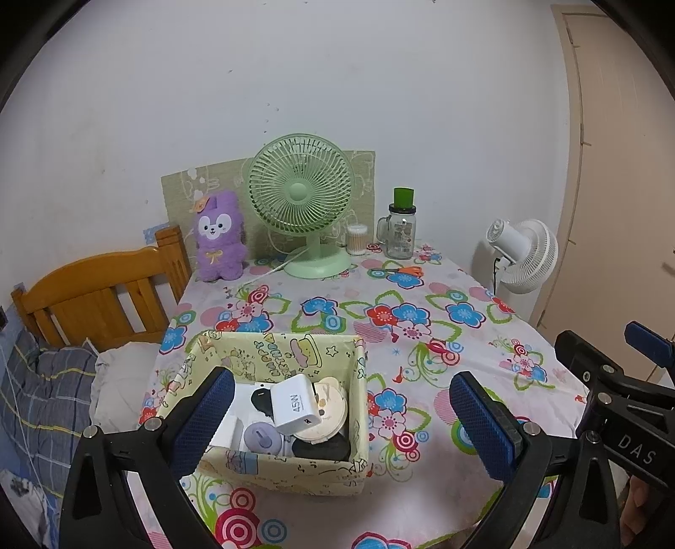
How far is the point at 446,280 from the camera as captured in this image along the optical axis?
578mm

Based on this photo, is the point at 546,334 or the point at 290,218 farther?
the point at 546,334

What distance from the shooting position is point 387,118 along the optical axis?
1.970ft

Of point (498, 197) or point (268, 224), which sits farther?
point (498, 197)

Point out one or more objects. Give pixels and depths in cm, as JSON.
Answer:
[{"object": "purple plush toy", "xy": [220, 237], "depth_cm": 56.1}, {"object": "green desk fan", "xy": [302, 202], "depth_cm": 46.5}, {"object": "white charger", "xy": [295, 403], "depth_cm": 25.0}, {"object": "white floor fan", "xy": [523, 253], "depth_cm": 72.7}, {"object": "cream round case", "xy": [330, 412], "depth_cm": 25.9}, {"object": "yellow patterned box", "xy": [295, 468], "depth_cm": 15.8}]

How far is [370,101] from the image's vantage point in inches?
22.21

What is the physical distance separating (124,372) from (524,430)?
652 millimetres

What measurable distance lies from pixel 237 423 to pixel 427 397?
24.3cm

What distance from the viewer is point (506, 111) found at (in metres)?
0.636

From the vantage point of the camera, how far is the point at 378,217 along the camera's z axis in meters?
0.752

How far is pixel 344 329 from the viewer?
43.5 centimetres

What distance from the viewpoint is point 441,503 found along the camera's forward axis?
0.623 feet

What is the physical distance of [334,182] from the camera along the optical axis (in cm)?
46.0

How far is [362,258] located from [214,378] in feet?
2.012

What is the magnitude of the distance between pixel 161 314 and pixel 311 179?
61.8 cm

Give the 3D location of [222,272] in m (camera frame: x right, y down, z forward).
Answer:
(-0.290, -0.056, 0.593)

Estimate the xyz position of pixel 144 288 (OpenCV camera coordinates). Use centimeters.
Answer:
(-58.3, -2.2, 61.2)

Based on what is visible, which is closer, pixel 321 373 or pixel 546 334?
pixel 321 373
